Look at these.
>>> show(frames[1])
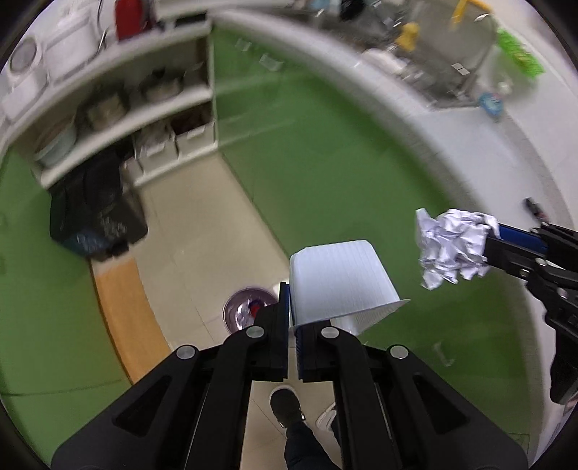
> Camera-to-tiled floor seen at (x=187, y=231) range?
38.5 in
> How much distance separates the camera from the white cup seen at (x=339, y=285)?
3.4 in
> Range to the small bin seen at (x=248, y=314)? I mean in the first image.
31.4 in
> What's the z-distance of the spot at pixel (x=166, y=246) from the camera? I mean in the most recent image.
36.6 in
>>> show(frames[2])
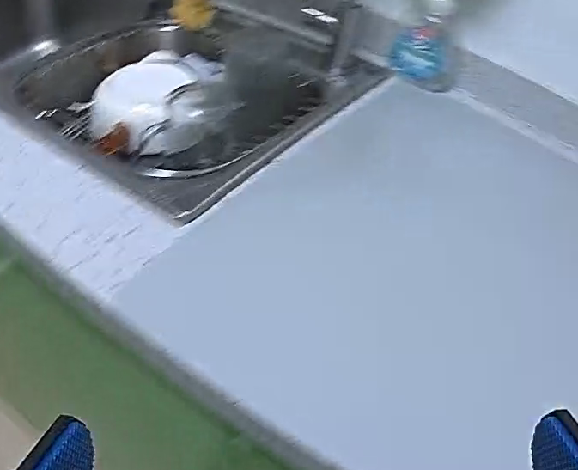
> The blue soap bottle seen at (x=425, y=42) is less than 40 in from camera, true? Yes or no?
Yes
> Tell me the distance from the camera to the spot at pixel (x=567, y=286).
16.6 in
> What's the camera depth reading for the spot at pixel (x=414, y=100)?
24.7 in
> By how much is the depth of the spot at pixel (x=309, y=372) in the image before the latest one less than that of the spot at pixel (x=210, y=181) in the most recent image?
14.9 in
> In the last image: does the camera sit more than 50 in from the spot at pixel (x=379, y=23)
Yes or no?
No
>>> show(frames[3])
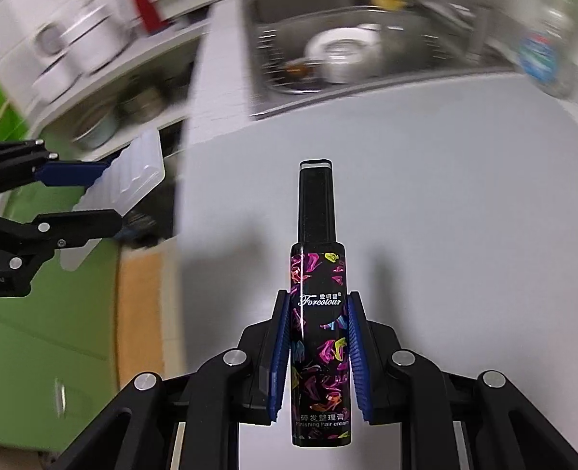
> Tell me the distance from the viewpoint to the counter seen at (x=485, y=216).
8.1 in
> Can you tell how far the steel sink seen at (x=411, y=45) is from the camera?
13.2 in
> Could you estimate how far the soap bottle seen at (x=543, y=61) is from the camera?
9.0 in
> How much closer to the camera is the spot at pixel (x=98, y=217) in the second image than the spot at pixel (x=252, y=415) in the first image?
11.1 in
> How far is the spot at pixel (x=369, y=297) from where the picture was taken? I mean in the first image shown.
3.3 in
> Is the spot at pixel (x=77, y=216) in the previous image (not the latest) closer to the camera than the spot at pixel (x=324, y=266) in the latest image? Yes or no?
No
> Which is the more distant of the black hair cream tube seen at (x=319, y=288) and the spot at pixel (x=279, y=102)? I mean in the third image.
The spot at pixel (x=279, y=102)
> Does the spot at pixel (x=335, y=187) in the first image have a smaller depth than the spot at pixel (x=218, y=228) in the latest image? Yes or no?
No
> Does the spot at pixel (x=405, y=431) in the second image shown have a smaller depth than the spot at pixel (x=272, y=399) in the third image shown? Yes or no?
No
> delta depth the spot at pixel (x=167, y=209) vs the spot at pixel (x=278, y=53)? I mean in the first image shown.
26.5 in
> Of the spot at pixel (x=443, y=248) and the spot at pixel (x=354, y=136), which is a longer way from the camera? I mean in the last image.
The spot at pixel (x=354, y=136)
